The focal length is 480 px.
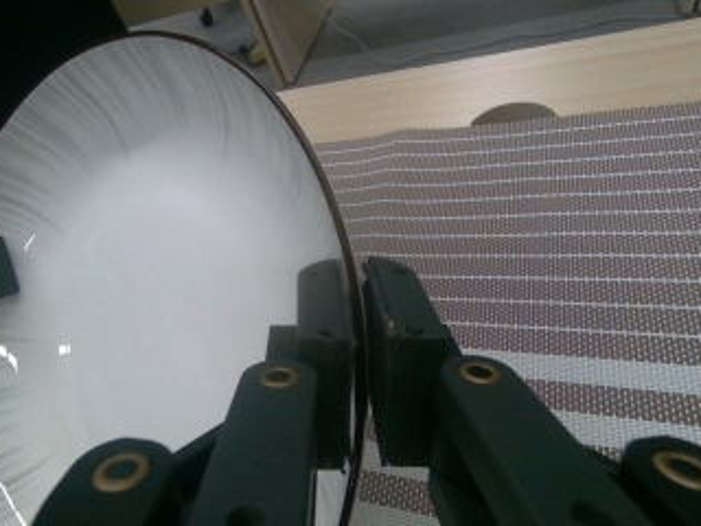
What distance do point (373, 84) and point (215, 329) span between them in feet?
0.844

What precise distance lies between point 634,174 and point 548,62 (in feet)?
0.360

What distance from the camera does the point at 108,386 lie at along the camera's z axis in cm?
18.0

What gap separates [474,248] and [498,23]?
154.6 cm

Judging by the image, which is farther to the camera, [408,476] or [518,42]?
[518,42]

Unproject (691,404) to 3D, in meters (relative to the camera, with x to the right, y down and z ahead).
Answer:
(0.119, 0.050, 0.178)

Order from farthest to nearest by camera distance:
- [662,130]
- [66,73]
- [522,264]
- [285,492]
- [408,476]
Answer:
1. [662,130]
2. [522,264]
3. [408,476]
4. [66,73]
5. [285,492]

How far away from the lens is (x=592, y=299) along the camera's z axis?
21.2 cm

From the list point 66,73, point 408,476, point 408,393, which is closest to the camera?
point 408,393

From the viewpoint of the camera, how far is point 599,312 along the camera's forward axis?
20.7cm

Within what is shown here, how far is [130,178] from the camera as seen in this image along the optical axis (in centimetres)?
17.2

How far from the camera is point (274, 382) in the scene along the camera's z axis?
0.070 m

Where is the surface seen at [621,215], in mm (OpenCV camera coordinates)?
(125, -22, 233)

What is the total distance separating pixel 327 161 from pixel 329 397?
259 mm

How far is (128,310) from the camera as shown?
17.9cm

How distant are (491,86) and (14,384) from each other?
1.019ft

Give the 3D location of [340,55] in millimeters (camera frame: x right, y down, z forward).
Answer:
(-38, -734, 1687)

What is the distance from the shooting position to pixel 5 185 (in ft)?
0.549

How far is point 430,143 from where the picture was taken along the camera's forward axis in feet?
0.984

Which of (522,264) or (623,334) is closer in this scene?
(623,334)

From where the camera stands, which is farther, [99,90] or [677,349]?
[677,349]

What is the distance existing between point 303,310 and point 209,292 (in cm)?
9.3

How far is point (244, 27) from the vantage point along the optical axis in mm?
2033
